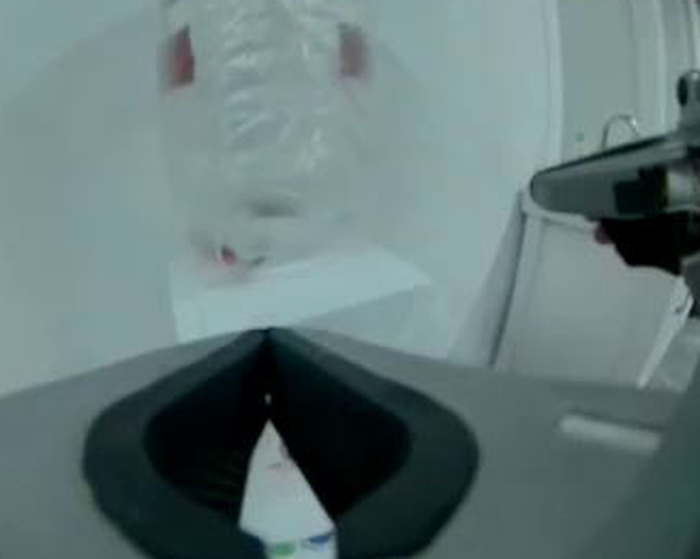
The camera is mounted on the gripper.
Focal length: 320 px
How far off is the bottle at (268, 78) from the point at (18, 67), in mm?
502 mm

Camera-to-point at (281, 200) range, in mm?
335 mm

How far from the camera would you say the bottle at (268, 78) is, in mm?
244 mm

